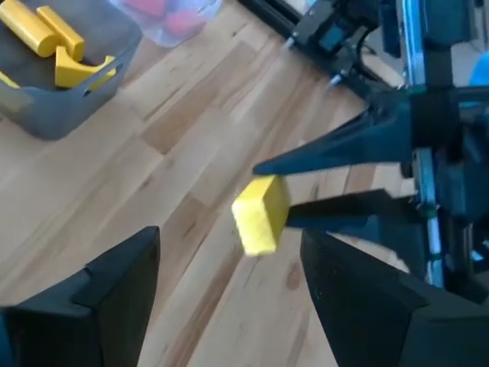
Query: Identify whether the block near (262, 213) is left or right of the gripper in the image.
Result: Right.
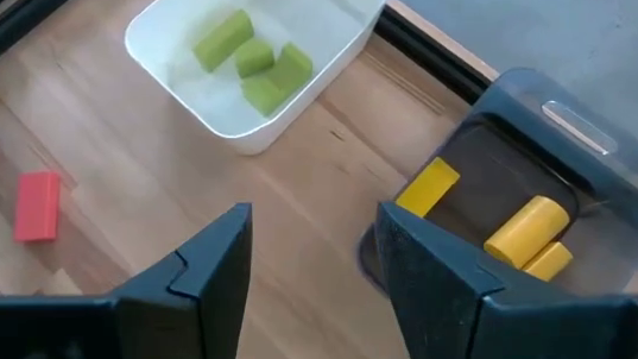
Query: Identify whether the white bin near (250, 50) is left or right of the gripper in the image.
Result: Left.
